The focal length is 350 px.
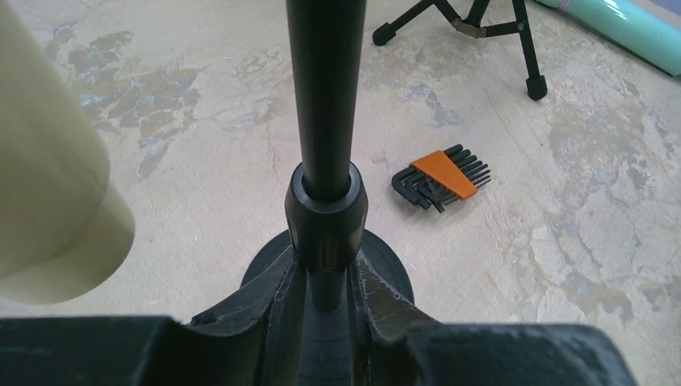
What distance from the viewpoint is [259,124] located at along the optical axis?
28.9 centimetres

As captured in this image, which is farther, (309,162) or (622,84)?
(622,84)

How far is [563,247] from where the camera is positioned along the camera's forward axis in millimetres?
257

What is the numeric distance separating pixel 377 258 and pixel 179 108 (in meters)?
0.207

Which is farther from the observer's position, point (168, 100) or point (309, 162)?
point (168, 100)

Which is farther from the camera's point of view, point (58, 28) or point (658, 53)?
point (658, 53)

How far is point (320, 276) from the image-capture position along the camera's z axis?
0.385ft

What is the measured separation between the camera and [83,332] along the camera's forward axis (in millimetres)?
32

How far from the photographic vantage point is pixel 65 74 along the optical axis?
0.984 feet

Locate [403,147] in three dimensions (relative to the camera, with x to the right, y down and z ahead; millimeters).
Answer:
(49, -39, 289)

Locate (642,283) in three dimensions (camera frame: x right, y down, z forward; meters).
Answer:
(0.215, 0.064, 0.247)

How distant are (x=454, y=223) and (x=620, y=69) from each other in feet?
0.904

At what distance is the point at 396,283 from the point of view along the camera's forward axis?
0.225 meters

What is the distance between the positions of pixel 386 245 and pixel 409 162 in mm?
77

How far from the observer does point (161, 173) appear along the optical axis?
26.0cm

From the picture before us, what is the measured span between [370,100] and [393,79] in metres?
0.037

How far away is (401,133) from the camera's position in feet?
0.972

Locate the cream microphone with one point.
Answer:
[48, 161]
